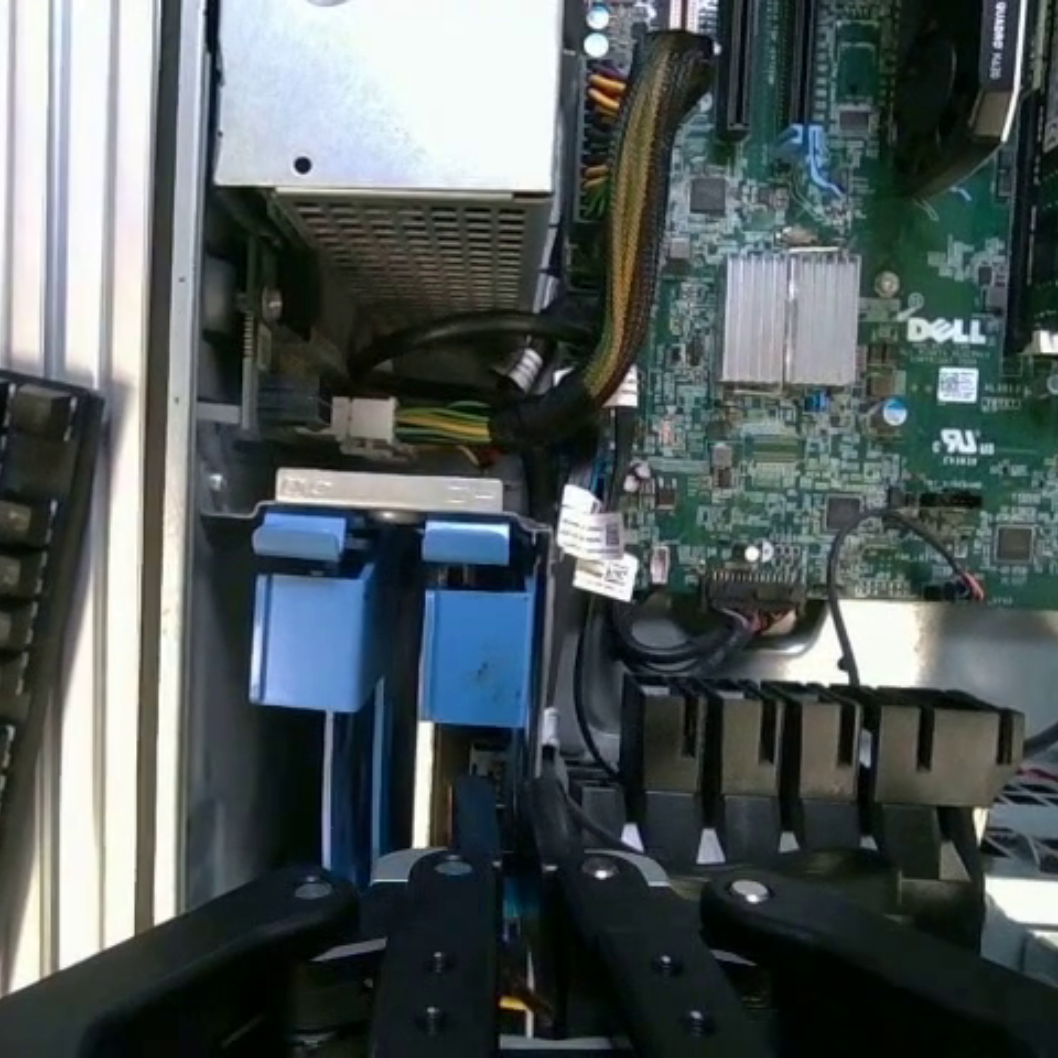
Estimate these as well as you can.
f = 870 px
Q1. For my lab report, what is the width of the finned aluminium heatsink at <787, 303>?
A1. 0.043 meters

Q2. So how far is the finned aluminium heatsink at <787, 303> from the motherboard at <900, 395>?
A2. 0.052 meters

